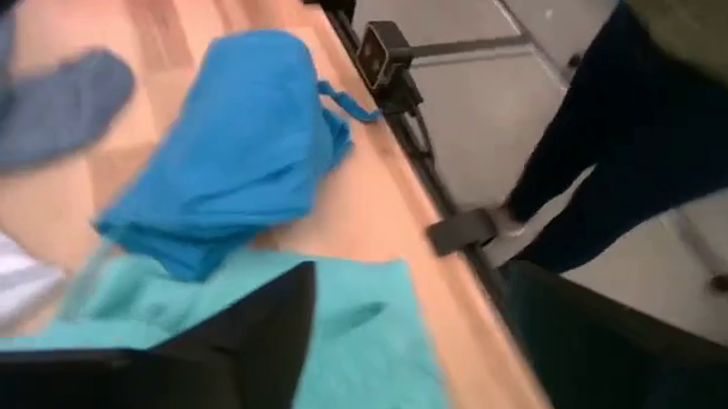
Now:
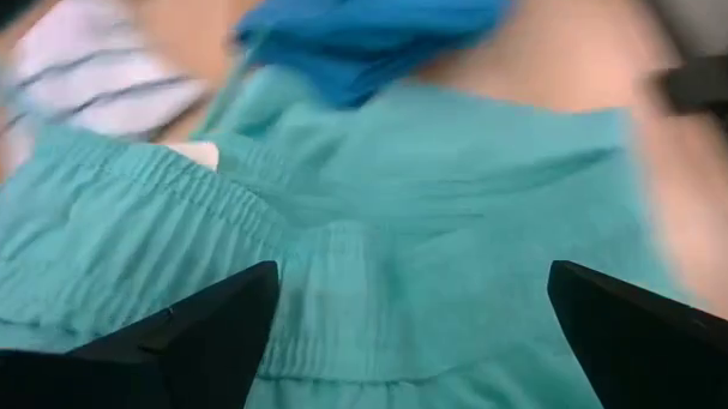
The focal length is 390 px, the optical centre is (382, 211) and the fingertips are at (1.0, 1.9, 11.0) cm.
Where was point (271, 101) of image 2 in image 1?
[128, 282]
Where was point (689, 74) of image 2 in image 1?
[451, 226]
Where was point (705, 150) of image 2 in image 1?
[466, 277]
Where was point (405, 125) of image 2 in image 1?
[242, 290]
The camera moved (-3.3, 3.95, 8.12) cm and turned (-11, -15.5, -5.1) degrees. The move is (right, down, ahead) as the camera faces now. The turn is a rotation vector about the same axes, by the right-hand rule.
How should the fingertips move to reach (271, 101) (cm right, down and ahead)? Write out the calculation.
In image 1: (128, 282)
Lens distortion: small
With the camera's turn undone = (128, 282) rotated by (11, 15.5, 5.1) degrees = (259, 187)
Parallax in y = 187 − 101 = 86 px
Pixels from centre = 187 − 211 = -24 px
Depth = (focal length × move down − pixels from centre × move ahead) / parallax = (390 × 3.95 − (-24) × 8.12) / 86 = (1540.5 − (-194.88)) / 86 = 1735.38 / 86 = 20.2 cm
Right of the camera = (x − centre x) × depth / focal length = (271 − 382) × 20.2 / 390 = -5.7 cm
Down from the camera = (y − centre y) × depth / focal length = (101 − 211) × 20.2 / 390 = -5.7 cm
Offset = (right, down, depth) − fingertips = (-5.7, -5.7, 20.2) − (1.0, 1.9, 11.0) = (-6.7, -7.6, 9.2) cm
If I closed now, would that point be between the fingertips? no
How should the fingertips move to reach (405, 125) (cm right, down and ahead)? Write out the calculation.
In image 1: (242, 290)
Lens distortion: small
With the camera's turn undone = (242, 290) rotated by (11, 15.5, 5.1) degrees = (352, 204)
Parallax in y = 204 − 125 = 79 px
Pixels from centre = 204 − 211 = -7 px
Depth = (focal length × move down − pixels from centre × move ahead) / parallax = (390 × 3.95 − (-7) × 8.12) / 79 = (1540.5 − (-56.84)) / 79 = 1597.34 / 79 = 20.2 cm
Right of the camera = (x − centre x) × depth / focal length = (405 − 382) × 20.2 / 390 = 1.2 cm
Down from the camera = (y − centre y) × depth / focal length = (125 − 211) × 20.2 / 390 = -4.5 cm
Offset = (right, down, depth) − fingertips = (1.2, -4.5, 20.2) − (1.0, 1.9, 11.0) = (0.2, -6.4, 9.2) cm
If I closed now, would that point be between the fingertips? no
